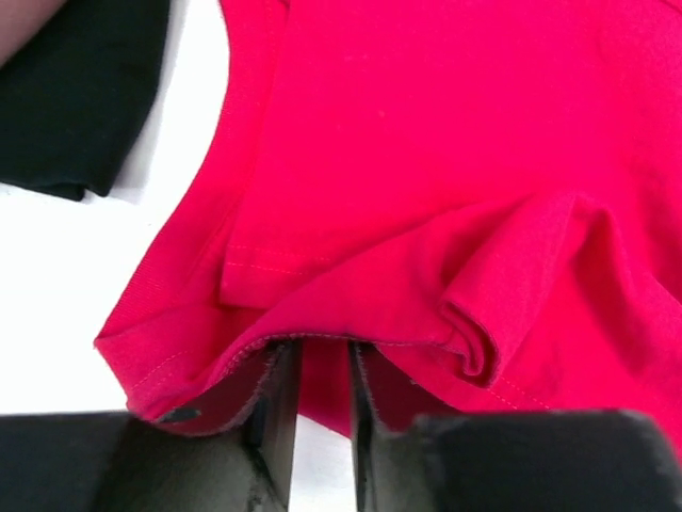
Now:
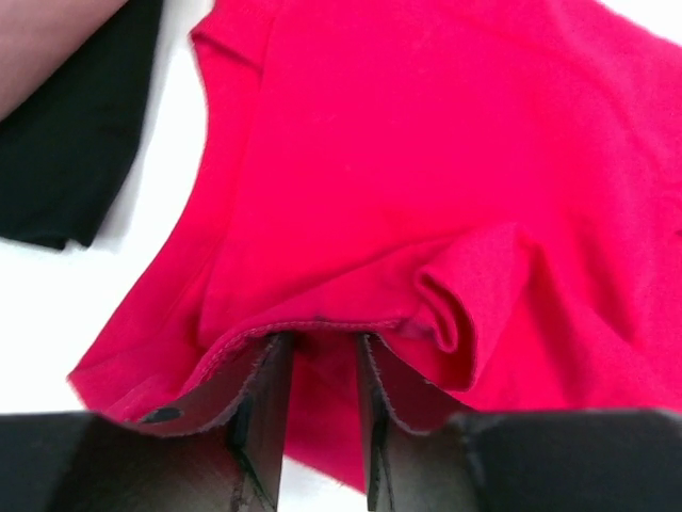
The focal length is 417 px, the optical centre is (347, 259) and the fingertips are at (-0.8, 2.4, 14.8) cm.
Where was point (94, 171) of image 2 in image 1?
[110, 113]
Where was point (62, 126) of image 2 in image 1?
[75, 63]
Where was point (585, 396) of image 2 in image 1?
[640, 370]
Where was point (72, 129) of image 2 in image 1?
[87, 66]
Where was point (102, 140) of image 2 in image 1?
[119, 78]
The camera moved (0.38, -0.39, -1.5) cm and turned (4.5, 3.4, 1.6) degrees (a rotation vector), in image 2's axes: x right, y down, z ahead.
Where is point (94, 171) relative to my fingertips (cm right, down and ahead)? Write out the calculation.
Same point in image 1: (110, 113)
Lens distortion: small
With the camera's turn undone = (110, 113) rotated by (-4.5, -3.4, -1.6) degrees = (79, 151)
Disparity in y = 151 - 171 = -20 px
Pixels from centre = 151 - 259 = -108 px
Depth = (focal length * move down - pixels from centre * move ahead) / disparity = (417 * (-0.39) - (-108) * (-1.5)) / (-20) = (-162.63 - 162) / (-20) = -324.63 / (-20) = 16.2 cm
Right of the camera ~ -10.0 cm
Down from the camera ~ -3.5 cm
From the fingertips = (right, down, depth) - fingertips = (-10.0, -3.5, 16.2) - (-0.8, 2.4, 14.8) = (-9.2, -5.9, 1.4) cm
Between the fingers? no
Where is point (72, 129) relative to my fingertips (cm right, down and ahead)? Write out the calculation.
Same point in image 1: (87, 66)
Lens distortion: small
With the camera's turn undone = (87, 66) rotated by (-4.5, -3.4, -1.6) degrees = (56, 105)
Disparity in y = 105 - 129 = -24 px
Pixels from centre = 105 - 259 = -154 px
Depth = (focal length * move down - pixels from centre * move ahead) / disparity = (417 * (-0.39) - (-154) * (-1.5)) / (-24) = (-162.63 - 231) / (-24) = -393.63 / (-24) = 16.4 cm
Right of the camera ~ -11.0 cm
Down from the camera ~ -5.2 cm
From the fingertips = (right, down, depth) - fingertips = (-11.0, -5.2, 16.4) - (-0.8, 2.4, 14.8) = (-10.2, -7.6, 1.6) cm
Between the fingers? no
